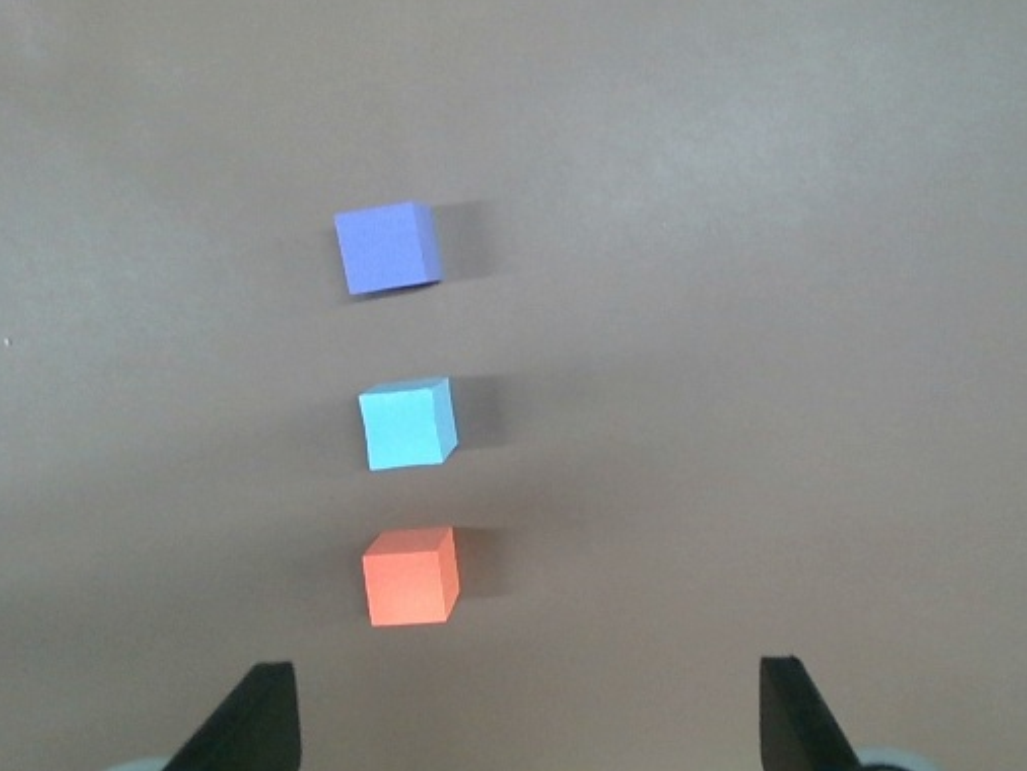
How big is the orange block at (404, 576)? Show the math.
Actual size ≈ 7.5 cm
Opposite edges: (365, 579), (458, 573)
Size in pixels = √((458 − 365)² + (579 − 573)²) = 93 px
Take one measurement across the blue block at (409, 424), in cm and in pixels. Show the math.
Actual size ≈ 6.4 cm
Opposite edges: (403, 383), (415, 465)
Size in pixels = √((415 − 403)² + (465 − 383)²) = 83 px
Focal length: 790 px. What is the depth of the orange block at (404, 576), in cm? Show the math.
Depth = focal length × actual size / size in pixels = 790 × 7.5 / 93 = 63.7 cm
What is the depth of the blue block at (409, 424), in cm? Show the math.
Depth = focal length × actual size / size in pixels = 790 × 6.4 / 83 = 60.9 cm
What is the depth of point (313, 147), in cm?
63.0
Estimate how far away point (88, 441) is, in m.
0.682
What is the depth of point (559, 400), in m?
0.659
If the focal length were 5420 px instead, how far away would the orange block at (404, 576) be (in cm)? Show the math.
Depth = focal length × actual size / size in pixels = 5420 × 7.5 / 93 = 437.1 cm
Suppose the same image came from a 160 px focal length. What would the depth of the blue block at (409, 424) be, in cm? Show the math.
Depth = focal length × actual size / size in pixels = 160 × 6.4 / 83 = 12.3 cm
